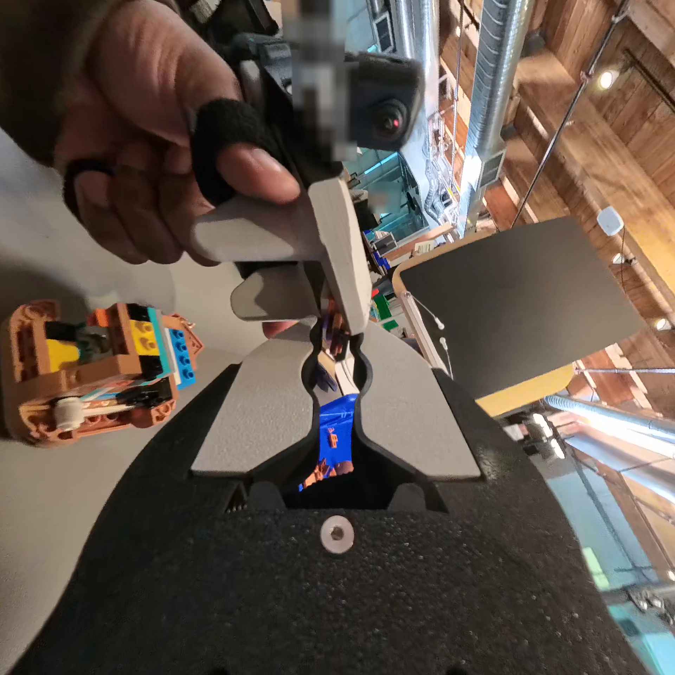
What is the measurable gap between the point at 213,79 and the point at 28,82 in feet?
0.263

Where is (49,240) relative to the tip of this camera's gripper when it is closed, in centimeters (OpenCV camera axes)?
(-15.9, -4.5, 1.3)

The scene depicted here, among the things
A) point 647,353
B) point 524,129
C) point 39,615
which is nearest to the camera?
point 39,615

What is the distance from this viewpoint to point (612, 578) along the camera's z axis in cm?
438.1

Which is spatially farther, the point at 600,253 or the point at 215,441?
the point at 600,253

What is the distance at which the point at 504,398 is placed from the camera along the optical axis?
512mm

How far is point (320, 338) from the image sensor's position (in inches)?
4.85

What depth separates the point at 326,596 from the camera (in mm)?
43

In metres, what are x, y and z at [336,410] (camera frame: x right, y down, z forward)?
(0.000, 0.051, 0.198)

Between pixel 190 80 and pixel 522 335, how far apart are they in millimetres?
596

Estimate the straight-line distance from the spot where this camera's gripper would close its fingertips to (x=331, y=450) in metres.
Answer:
0.248

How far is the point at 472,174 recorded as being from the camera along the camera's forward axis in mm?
4203

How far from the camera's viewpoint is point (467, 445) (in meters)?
0.071

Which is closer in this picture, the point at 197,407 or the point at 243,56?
the point at 197,407

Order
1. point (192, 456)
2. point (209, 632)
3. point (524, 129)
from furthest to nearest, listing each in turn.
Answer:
point (524, 129) > point (192, 456) > point (209, 632)

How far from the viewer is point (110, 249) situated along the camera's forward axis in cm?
14.0

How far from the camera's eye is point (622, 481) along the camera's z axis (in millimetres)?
4422

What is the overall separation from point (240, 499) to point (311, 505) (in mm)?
147

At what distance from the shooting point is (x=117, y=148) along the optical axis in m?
0.134

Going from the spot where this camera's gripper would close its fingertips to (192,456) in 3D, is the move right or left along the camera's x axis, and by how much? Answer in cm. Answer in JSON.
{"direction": "left", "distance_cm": 3.3}

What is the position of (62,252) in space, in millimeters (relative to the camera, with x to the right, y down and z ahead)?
(-156, -48, 161)

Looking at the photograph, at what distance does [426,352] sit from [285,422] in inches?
19.52

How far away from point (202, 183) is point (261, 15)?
250.2 cm

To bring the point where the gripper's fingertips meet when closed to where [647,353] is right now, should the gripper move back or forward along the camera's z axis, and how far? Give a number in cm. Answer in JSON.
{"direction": "forward", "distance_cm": 330.0}

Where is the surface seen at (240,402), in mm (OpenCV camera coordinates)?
(-28, 18, 80)

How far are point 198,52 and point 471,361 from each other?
54.0 centimetres

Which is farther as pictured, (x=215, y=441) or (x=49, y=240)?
(x=49, y=240)
